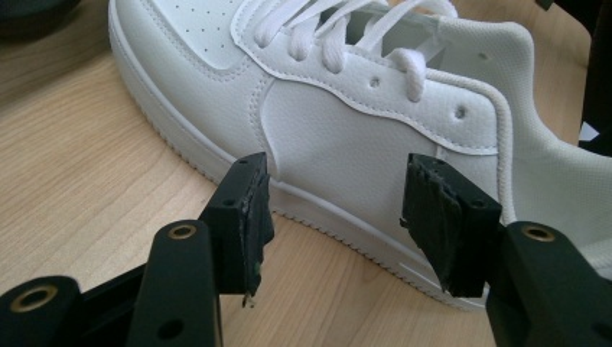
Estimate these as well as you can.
Q: Is pixel column 244, row 152 or is pixel column 127, row 127 the farther one from the camera? Answer in JSON.
A: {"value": "pixel column 127, row 127"}
Q: Is pixel column 526, row 190 or is pixel column 342, row 106 the farther one from the camera? Answer in JSON.
A: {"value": "pixel column 526, row 190"}
Q: Is pixel column 162, row 81 or is pixel column 404, row 164 the farther one from the camera? Answer in JSON.
A: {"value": "pixel column 162, row 81"}
Q: So how far away from us is pixel column 171, row 113 in this picture? Measure in cm. Answer in JSON.
A: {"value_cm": 14.7}
Q: Taking depth into account, what's the distance between pixel column 526, row 190 and pixel column 162, row 81? Measure in cm. Answer in JSON.
A: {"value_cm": 17.9}
